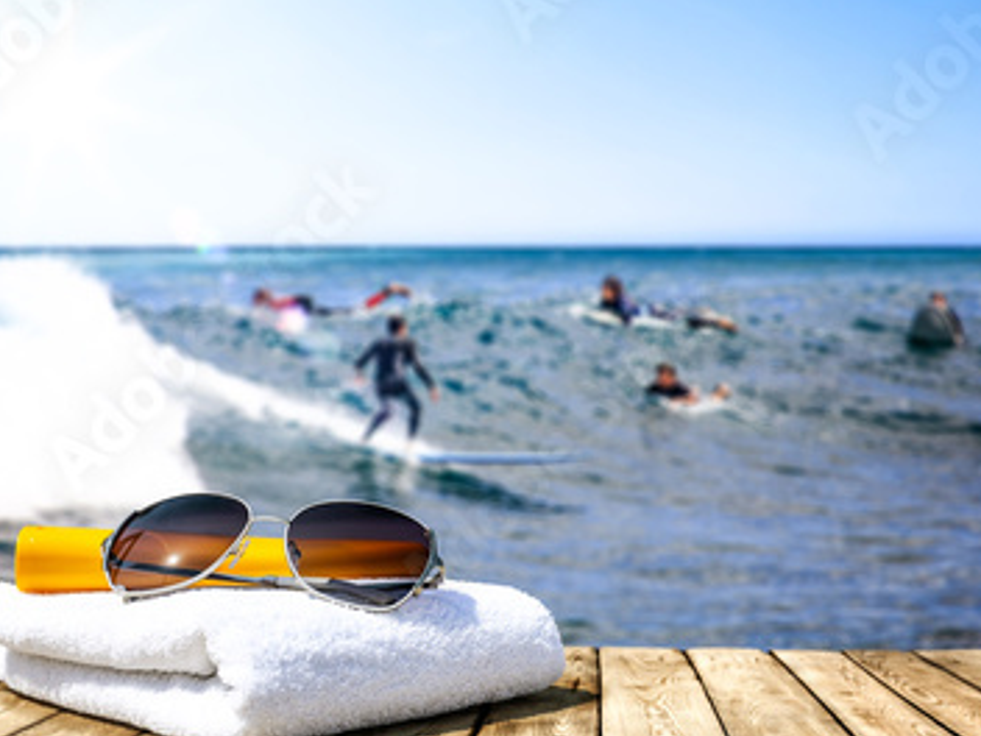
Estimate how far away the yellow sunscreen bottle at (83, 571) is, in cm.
153.1
